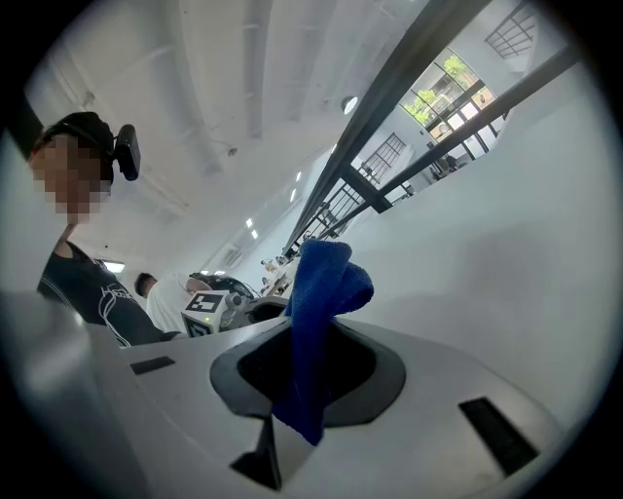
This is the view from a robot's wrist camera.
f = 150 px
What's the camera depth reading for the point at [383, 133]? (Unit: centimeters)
493.9 centimetres
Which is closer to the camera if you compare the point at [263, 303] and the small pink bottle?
no small pink bottle in view
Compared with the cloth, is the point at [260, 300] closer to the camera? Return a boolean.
false
